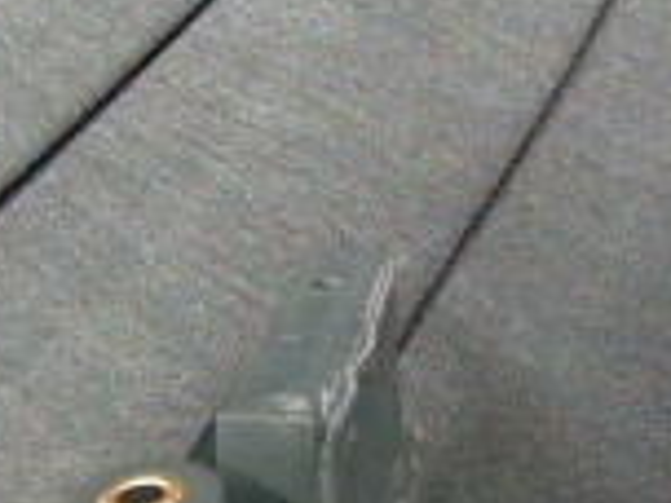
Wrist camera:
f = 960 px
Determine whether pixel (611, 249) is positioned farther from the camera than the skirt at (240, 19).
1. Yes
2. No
2
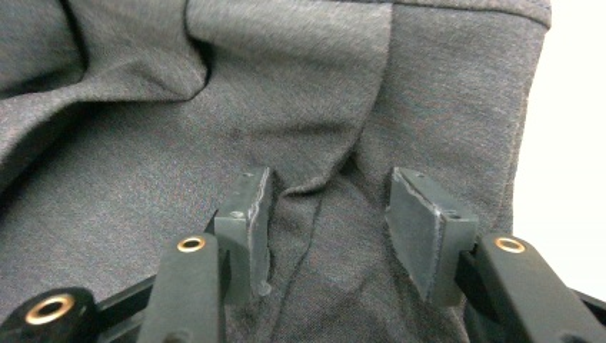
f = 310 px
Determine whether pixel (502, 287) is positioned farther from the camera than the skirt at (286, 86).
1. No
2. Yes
1
